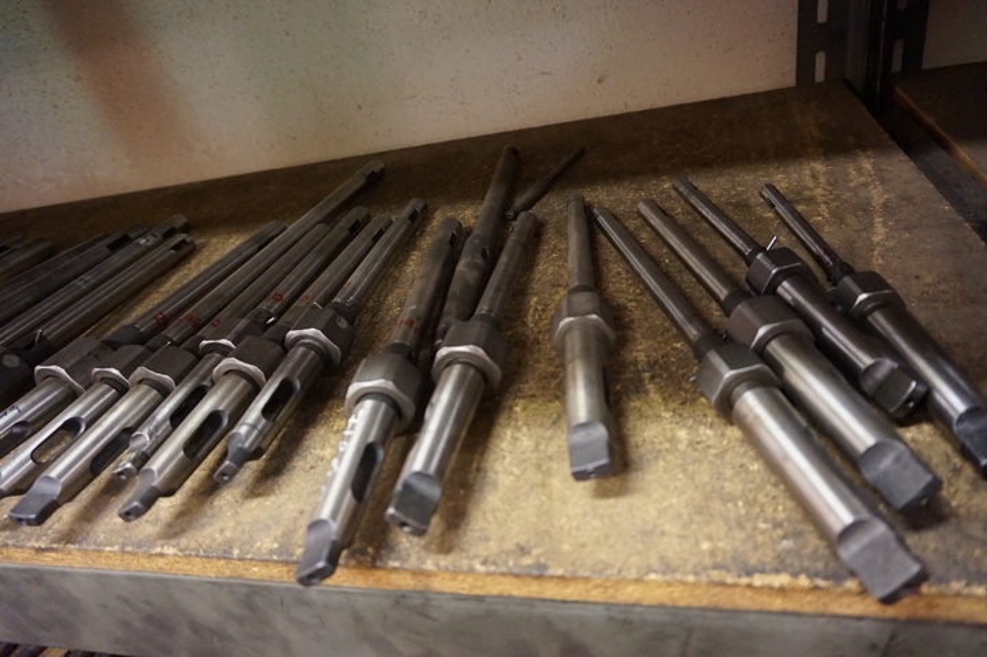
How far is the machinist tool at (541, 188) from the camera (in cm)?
80.9
